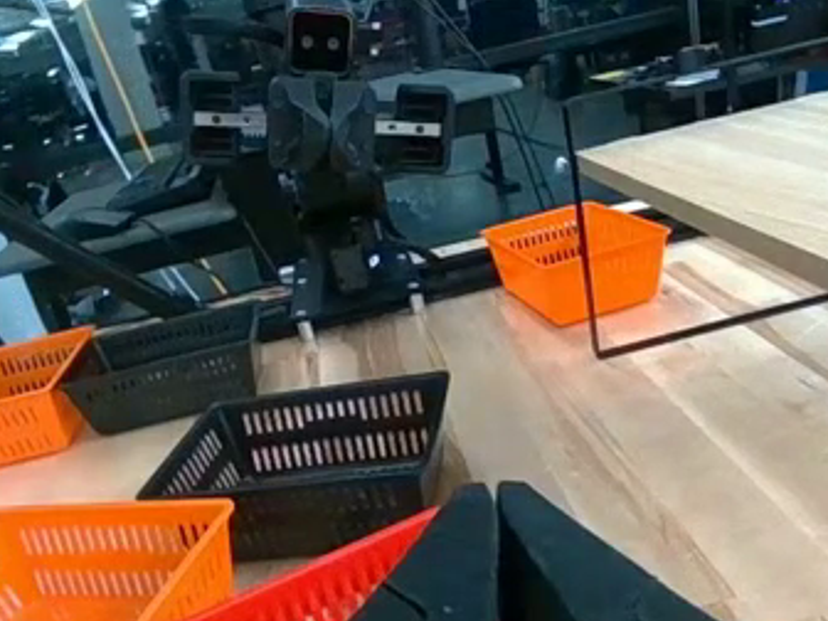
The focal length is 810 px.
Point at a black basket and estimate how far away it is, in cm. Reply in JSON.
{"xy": [178, 365], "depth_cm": 63.7}
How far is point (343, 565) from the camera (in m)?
0.314
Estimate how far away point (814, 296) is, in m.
0.608
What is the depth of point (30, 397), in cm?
61.9
